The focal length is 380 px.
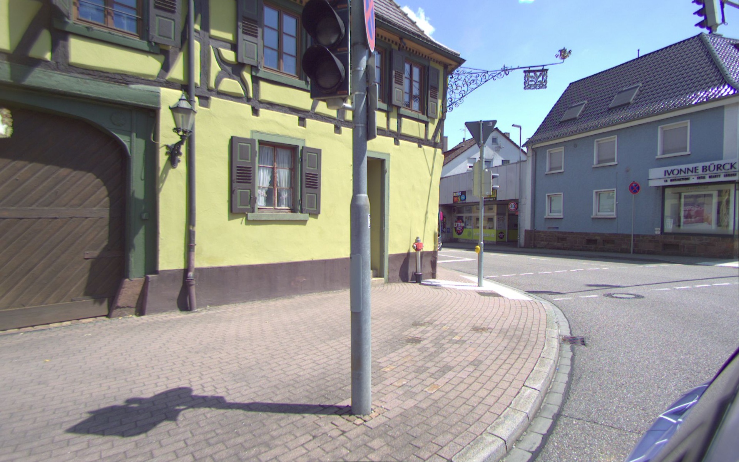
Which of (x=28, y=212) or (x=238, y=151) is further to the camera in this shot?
(x=238, y=151)

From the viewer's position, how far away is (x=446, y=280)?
10.6 meters

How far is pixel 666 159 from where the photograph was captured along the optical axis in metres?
17.8

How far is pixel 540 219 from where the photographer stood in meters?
24.9

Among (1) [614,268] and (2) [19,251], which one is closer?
(2) [19,251]

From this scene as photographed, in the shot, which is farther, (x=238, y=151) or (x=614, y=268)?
(x=614, y=268)

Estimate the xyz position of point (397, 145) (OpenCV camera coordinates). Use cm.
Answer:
(87, -205, 1007)

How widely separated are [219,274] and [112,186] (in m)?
2.21

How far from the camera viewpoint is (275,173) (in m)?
7.87

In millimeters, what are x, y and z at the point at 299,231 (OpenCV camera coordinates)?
(-1391, 98, 8163)

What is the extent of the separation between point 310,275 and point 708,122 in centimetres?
1846

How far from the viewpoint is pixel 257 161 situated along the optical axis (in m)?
7.47

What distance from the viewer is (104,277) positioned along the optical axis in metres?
6.21

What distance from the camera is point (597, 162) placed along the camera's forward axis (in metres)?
21.0

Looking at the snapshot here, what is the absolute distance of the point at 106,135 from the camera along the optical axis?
6.15 m

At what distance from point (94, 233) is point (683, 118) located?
22.1m

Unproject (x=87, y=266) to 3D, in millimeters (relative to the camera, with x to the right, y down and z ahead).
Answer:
(-4372, 599, 6027)

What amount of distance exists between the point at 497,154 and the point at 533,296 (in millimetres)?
32692

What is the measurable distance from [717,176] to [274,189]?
17.8 metres

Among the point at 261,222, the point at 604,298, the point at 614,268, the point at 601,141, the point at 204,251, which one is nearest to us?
the point at 204,251

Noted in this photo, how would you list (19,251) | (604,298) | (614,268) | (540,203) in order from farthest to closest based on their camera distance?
(540,203), (614,268), (604,298), (19,251)

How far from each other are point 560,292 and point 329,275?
18.4 ft

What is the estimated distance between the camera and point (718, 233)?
1589 cm
